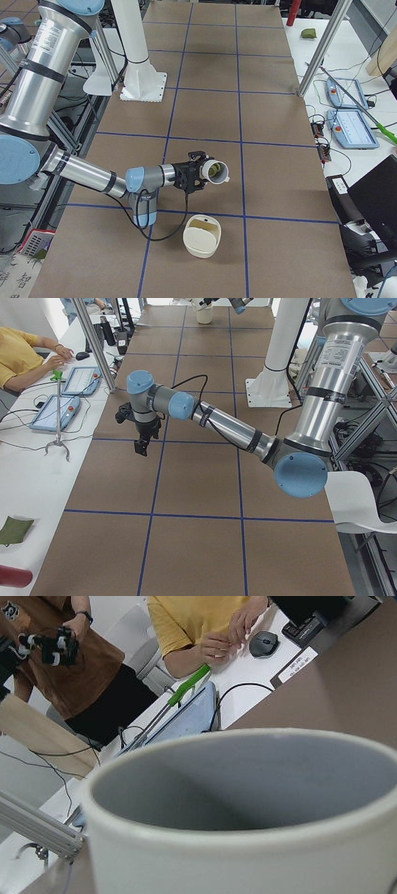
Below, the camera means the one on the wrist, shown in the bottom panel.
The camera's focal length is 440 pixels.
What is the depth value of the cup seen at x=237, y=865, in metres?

0.082

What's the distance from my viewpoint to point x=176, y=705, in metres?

1.304

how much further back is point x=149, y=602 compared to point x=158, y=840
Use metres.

1.498

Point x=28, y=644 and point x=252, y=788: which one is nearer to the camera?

point x=252, y=788

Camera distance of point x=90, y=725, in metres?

1.963

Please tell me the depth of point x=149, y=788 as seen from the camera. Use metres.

0.143

